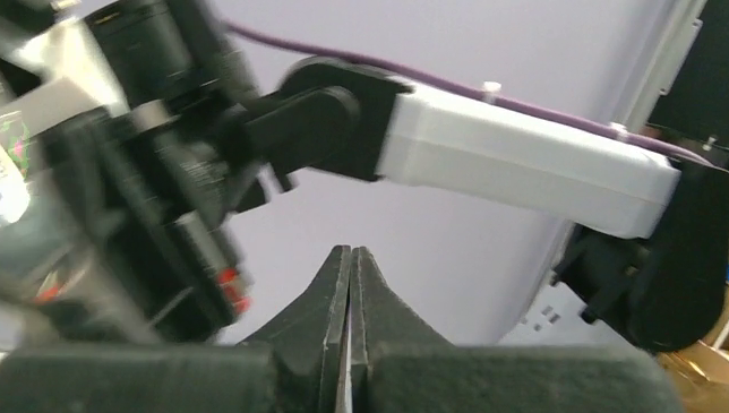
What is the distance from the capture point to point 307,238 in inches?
25.79

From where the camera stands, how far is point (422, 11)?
0.588m

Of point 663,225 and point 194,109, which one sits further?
point 663,225

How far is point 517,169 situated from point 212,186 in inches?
6.69

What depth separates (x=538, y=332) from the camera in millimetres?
359

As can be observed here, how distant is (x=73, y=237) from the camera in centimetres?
16.9

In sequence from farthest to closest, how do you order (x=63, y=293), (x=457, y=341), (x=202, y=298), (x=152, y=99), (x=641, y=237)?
1. (x=457, y=341)
2. (x=641, y=237)
3. (x=152, y=99)
4. (x=202, y=298)
5. (x=63, y=293)

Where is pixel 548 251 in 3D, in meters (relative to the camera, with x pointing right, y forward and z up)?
(0.279, 0.740, -0.068)

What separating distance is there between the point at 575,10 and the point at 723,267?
43.8cm

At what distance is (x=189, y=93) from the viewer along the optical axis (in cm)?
25.2

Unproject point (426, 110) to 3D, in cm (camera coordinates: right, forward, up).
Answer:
(3.3, 26.2, 5.2)

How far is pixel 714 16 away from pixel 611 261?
0.688 metres

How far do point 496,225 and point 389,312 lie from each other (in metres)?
0.641

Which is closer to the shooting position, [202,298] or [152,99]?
[202,298]

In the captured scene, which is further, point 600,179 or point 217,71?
point 600,179

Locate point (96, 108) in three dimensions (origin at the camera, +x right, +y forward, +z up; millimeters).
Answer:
(-104, 186, 38)

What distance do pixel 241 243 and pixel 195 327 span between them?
452mm

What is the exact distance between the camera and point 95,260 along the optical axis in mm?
169

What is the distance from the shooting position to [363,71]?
0.840 feet

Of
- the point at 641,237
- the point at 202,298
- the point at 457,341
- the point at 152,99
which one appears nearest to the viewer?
the point at 202,298

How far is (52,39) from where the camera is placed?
0.595ft

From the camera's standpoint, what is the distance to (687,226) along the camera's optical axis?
11.33 inches

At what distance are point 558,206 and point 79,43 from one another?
26.1 cm
